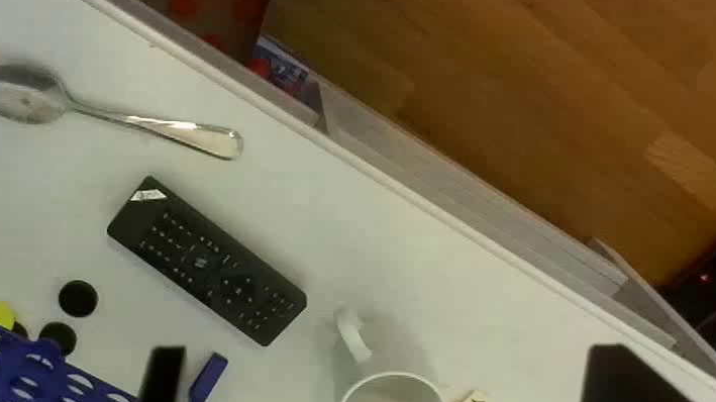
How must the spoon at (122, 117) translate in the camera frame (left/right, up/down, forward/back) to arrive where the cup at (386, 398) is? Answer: 20.2 centimetres right; 21.3 centimetres down; 4.6 centimetres forward
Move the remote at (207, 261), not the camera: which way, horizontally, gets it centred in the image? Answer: right
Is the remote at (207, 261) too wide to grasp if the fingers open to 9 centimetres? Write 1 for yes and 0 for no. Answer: 0
